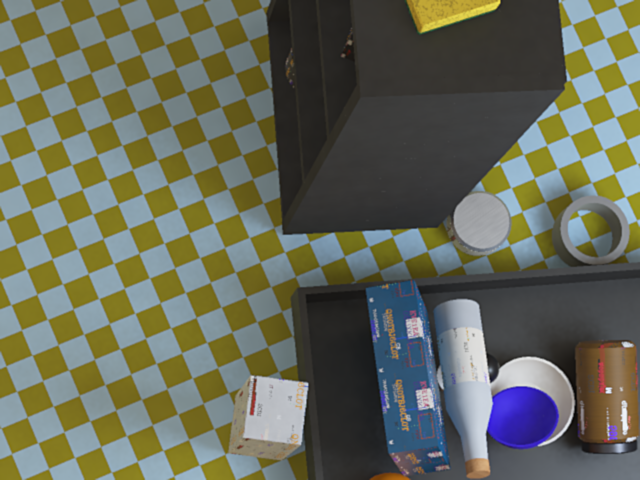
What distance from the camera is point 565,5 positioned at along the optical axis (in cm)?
276.2

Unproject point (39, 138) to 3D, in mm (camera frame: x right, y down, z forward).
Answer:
(-377, -136, 2620)

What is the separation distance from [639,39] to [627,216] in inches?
10.21

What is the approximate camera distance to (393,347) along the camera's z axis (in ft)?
7.950

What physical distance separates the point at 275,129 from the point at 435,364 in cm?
38.7

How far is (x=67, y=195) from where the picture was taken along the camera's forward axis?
102.75 inches

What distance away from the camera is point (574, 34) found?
2.755 metres

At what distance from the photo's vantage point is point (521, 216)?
2.690 meters

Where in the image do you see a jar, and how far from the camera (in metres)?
[607, 396], 2.559 metres

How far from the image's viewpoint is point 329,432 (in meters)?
2.589

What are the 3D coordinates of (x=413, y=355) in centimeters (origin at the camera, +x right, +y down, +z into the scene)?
(11.6, 14.3, 241.6)

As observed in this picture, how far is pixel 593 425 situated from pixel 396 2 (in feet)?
2.614

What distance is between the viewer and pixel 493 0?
1990 millimetres

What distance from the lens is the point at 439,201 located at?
250.2 centimetres

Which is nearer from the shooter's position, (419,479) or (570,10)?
(419,479)

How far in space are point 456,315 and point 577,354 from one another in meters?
0.181
